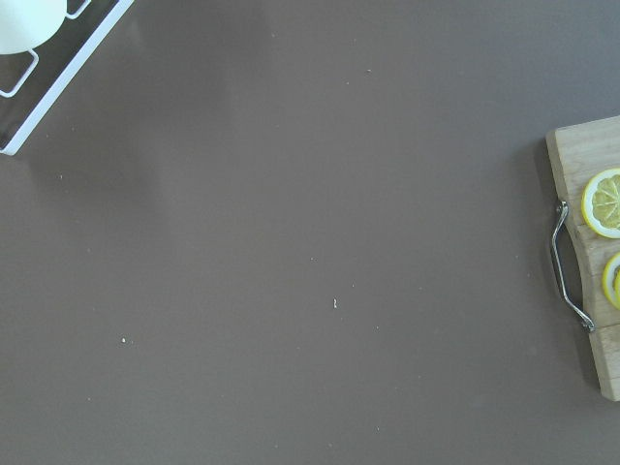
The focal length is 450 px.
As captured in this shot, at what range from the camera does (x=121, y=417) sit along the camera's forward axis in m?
0.392

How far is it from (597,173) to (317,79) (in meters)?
0.255

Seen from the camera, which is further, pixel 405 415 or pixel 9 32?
pixel 405 415

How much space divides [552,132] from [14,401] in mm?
524

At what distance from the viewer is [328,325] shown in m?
0.396

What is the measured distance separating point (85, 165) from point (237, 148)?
135mm

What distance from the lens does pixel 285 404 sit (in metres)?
0.394

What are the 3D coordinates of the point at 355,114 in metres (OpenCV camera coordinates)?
(0.040, -0.107, 0.401)

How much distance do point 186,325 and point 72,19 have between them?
11.34 inches

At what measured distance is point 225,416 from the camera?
1.291 ft

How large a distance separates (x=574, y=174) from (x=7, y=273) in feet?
1.639

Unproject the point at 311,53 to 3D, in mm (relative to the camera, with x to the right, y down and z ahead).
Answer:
(1, -162, 402)

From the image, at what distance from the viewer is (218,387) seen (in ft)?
1.293

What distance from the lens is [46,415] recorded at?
39.2 cm

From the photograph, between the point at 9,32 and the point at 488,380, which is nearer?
the point at 9,32

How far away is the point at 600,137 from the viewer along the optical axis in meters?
0.386

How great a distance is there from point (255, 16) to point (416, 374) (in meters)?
0.347

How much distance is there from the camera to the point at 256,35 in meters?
0.401

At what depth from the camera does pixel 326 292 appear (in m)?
0.397

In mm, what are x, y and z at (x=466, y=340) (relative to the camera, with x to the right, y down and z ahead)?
(137, 93, 397)
